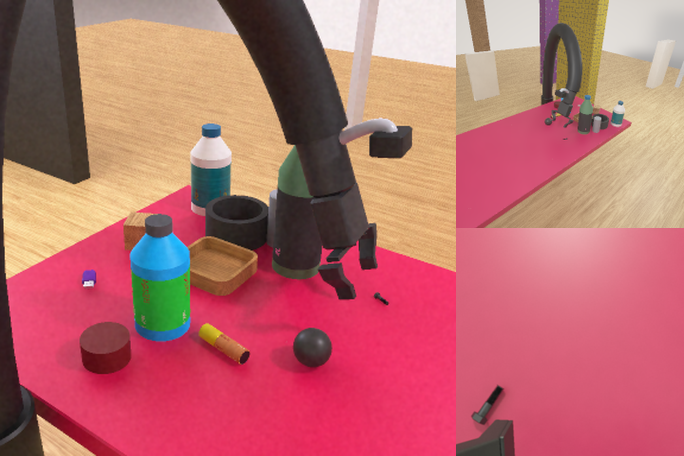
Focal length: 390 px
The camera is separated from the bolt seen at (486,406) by 21.3 cm.
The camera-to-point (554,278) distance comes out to 23.2 cm.
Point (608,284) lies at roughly 23.0 cm from the camera.
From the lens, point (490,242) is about 23.8 cm away.
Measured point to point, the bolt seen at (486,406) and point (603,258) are 10.9 cm apart.
